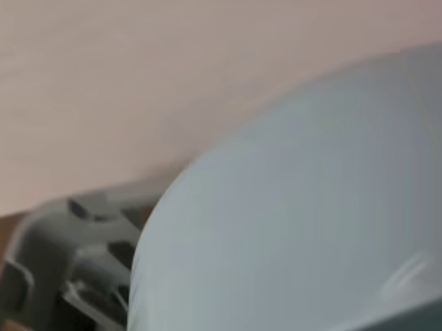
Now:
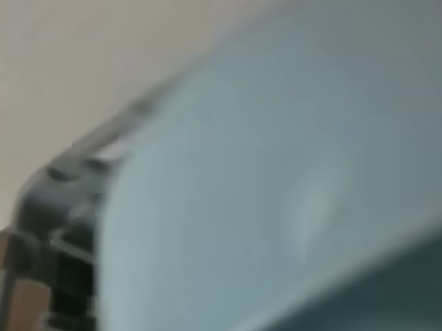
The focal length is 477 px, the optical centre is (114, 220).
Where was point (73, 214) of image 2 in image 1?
[82, 253]
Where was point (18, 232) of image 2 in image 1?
[15, 263]
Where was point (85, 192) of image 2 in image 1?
[106, 237]
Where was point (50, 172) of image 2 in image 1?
[71, 205]
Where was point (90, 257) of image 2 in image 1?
[85, 305]
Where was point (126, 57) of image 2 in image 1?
[181, 99]
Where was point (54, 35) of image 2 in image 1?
[114, 53]
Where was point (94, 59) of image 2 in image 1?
[146, 90]
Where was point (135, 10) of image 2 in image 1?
[215, 56]
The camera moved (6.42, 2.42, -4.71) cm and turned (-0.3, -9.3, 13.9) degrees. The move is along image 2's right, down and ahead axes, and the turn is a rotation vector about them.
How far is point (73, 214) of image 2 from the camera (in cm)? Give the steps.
In image 1: (82, 253)
Lens distortion: small
Corrected for the turn = (82, 253) rotated by (0.3, 9.3, -13.9) degrees = (167, 248)
Shift in x = 167 - 73 = 94 px
Pixels from centre = 167 - 114 = 53 px
Depth = (focal length · move right - pixels from centre · move ahead) / shift = (477 · 6.42 - 53 · (-4.71)) / 94 = (3062.34 - (-249.63)) / 94 = 3311.97 / 94 = 35.2 cm
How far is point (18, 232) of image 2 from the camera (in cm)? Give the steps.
In image 1: (15, 263)
Lens distortion: small
Corrected for the turn = (15, 263) rotated by (0.3, 9.3, -13.9) degrees = (106, 273)
Shift in x = 106 - 18 = 88 px
Pixels from centre = 106 - 114 = -8 px
Depth = (focal length · move right - pixels from centre · move ahead) / shift = (477 · 6.42 - (-8) · (-4.71)) / 88 = (3062.34 - 37.68) / 88 = 3024.66 / 88 = 34.4 cm
